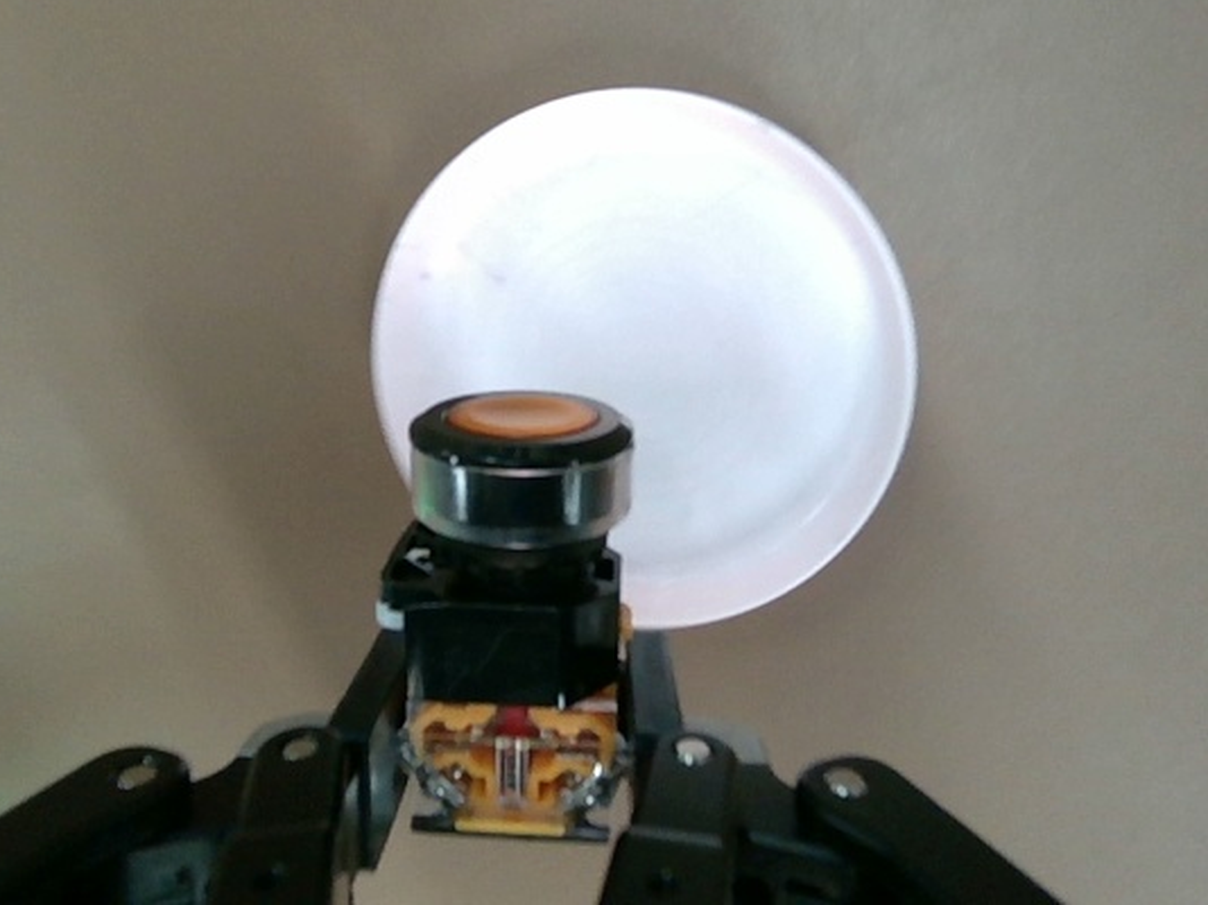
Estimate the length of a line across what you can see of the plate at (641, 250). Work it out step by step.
Physical size ≈ 18.3 cm
Edges: (424, 194), (884, 487)
Apparent size = √((884 − 424)² + (487 − 194)²) = 545 px
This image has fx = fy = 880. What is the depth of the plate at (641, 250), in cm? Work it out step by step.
Distance from the camera = focal length × physical size ÷ apparent size = 880 × 18.3 ÷ 545 = 29.5 cm
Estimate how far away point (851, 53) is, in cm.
27.7
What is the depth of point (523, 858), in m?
0.36
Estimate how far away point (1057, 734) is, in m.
0.30
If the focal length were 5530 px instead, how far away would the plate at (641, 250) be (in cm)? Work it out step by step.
Distance from the camera = focal length × physical size ÷ apparent size = 5530 × 18.3 ÷ 545 = 185.7 cm
